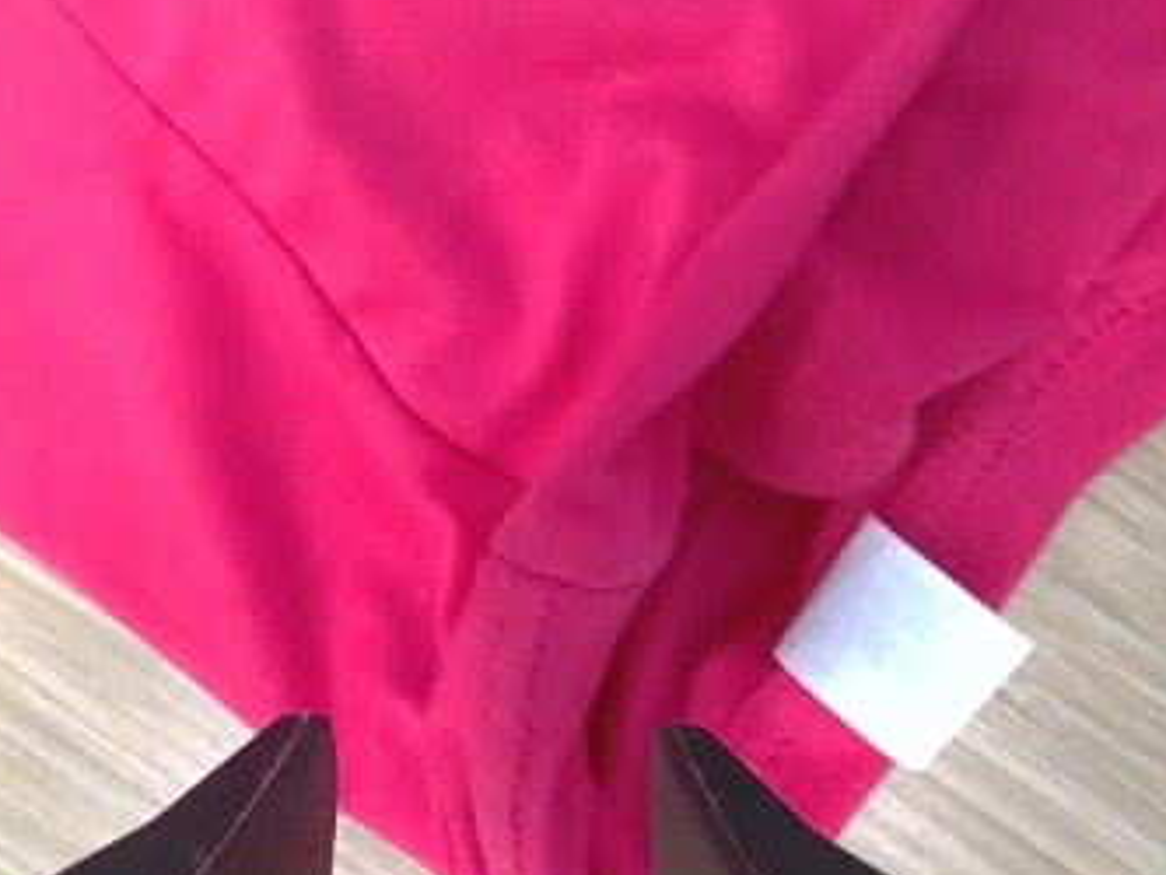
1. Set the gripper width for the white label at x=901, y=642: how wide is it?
2.8 centimetres
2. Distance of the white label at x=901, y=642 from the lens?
19.4 centimetres
